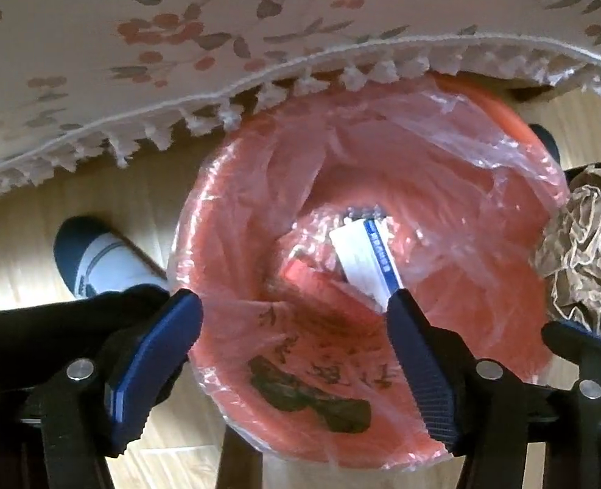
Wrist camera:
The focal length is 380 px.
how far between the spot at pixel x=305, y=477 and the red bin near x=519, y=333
roughly 43.1 centimeters
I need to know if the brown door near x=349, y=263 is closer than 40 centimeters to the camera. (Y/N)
not visible
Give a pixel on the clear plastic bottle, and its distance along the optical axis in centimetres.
not in frame
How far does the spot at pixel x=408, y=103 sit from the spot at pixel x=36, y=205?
roughly 54.2 centimeters
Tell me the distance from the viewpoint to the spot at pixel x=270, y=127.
roughly 22.6 centimeters
